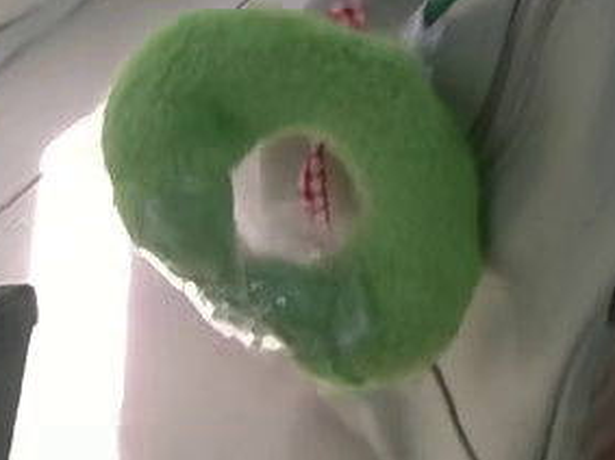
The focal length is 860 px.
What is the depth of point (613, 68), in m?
0.128
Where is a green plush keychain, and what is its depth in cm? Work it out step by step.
Position in the image: (231, 79)
Endpoints: (127, 69), (476, 281)
Span in the image = √((476 - 127)² + (281 - 69)²) = 408 px
True span ≈ 6.8 cm
Depth = focal length · true span / span in the image = 860 · 6.8 / 408 = 14.3 cm
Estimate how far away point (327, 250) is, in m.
0.153
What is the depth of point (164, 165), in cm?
13.9
